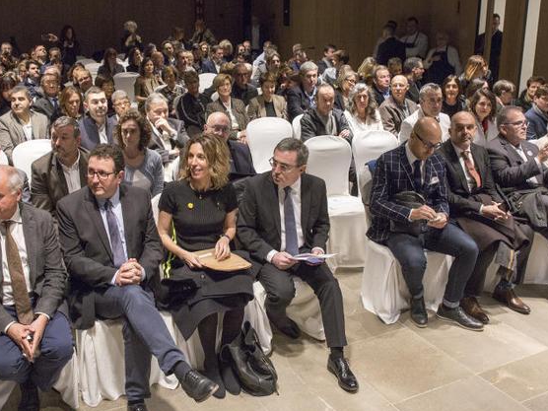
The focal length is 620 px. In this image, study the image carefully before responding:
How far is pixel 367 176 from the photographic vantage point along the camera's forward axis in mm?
4713

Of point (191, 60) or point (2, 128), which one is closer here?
point (2, 128)

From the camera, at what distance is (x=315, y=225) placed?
3.93 metres

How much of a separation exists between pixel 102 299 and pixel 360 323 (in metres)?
1.83

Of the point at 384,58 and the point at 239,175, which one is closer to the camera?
the point at 239,175

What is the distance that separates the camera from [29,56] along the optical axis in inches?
412

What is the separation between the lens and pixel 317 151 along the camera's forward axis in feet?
16.5

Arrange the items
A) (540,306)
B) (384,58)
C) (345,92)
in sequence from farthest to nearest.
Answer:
(384,58), (345,92), (540,306)

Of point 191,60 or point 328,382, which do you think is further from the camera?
point 191,60

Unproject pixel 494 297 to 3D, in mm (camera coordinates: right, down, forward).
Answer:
(1581, 659, 4634)

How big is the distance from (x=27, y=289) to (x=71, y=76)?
511cm

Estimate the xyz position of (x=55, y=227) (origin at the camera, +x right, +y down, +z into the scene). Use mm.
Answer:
(-1180, 118, 3305)

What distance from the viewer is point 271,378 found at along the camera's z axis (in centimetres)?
344

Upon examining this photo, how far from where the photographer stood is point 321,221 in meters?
3.91

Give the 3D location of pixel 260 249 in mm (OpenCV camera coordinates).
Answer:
(-81, 264, 3729)

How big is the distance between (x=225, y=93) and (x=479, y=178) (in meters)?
2.89

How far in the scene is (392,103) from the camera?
21.0 ft

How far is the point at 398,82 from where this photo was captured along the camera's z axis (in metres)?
6.34

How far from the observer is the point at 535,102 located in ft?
20.1

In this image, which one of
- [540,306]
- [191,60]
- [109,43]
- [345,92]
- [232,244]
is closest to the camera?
[232,244]

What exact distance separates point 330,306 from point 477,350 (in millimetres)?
1052

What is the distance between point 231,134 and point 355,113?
1220 mm

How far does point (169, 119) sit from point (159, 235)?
87.5 inches
